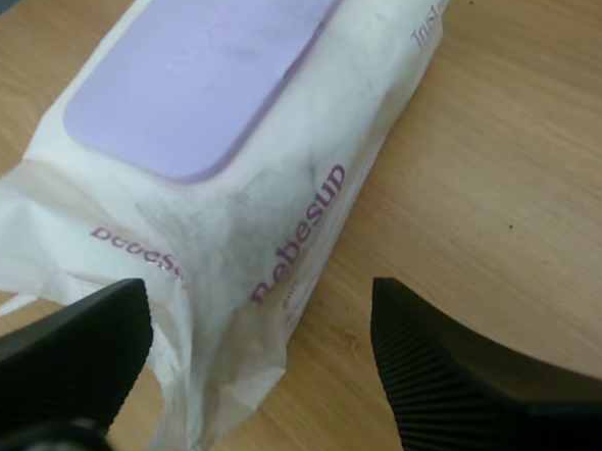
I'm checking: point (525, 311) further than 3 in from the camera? Yes.
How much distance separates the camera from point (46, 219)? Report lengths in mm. 137 mm or so.
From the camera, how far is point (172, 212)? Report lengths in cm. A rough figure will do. It's 11 cm away.
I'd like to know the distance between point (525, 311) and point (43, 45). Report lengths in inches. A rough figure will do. Estimated: 13 in.
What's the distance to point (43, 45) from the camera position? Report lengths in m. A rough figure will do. Maybe 0.26 m.
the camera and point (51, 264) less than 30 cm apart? Yes.
